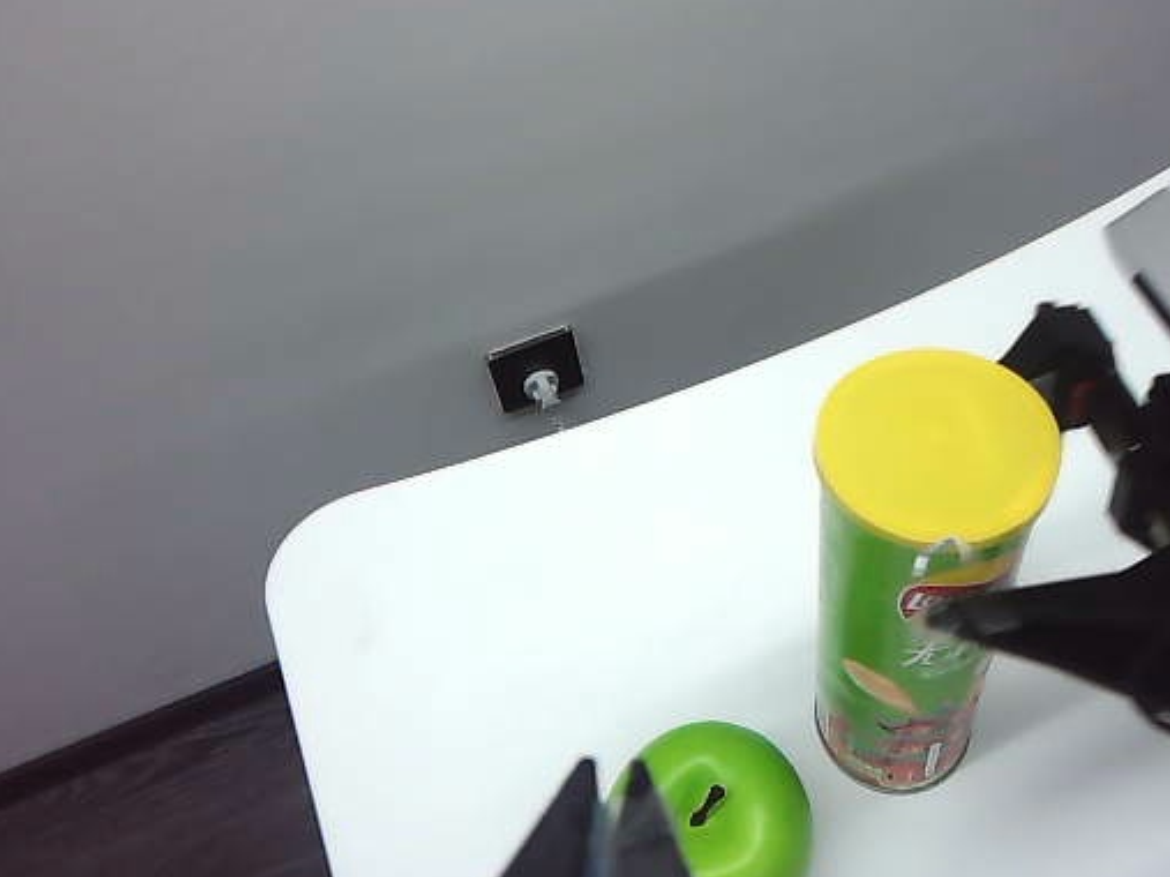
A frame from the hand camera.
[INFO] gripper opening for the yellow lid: 7.0 cm
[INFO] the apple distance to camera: 38.7 cm
